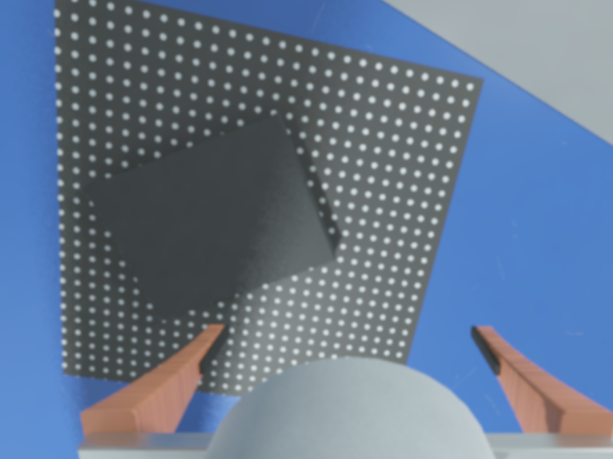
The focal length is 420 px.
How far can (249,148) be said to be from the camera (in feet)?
1.204

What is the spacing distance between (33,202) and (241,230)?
193 mm

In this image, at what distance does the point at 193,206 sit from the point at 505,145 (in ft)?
0.945

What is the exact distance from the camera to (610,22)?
2.930ft

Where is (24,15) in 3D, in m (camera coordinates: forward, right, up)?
(0.376, -0.222, 0.169)

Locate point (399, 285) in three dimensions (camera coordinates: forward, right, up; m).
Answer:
(0.418, 0.095, -0.058)

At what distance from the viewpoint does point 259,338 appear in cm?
44.2

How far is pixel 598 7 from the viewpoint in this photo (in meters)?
0.888

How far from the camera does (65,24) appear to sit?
14.77 inches

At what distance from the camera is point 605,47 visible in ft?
2.974

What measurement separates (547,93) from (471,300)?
29.87 inches

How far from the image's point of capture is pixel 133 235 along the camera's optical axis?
394 mm

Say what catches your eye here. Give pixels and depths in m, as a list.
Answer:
- box [215,217]: 0.385 m

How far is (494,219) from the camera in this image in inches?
15.51
